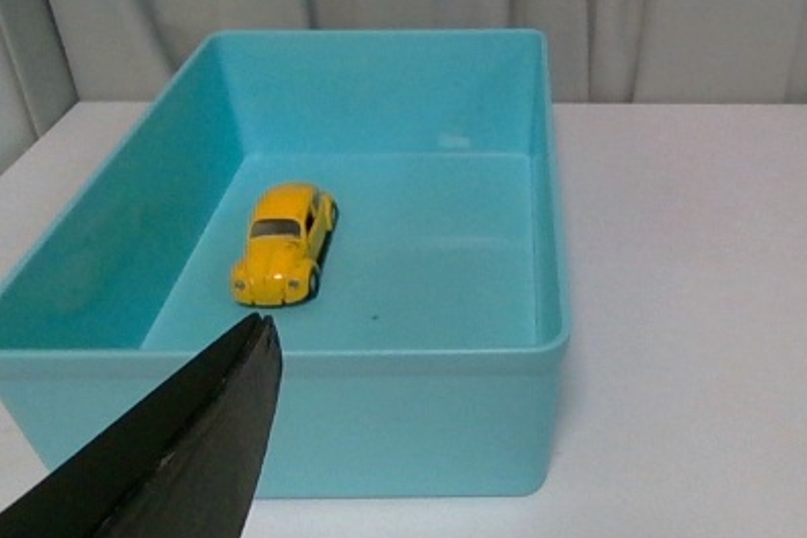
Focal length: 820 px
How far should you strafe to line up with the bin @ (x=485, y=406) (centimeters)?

2.4 to the left

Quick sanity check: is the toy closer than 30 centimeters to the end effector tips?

no

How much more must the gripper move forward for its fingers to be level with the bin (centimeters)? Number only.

15.6

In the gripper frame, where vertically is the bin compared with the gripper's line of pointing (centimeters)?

18.5 down

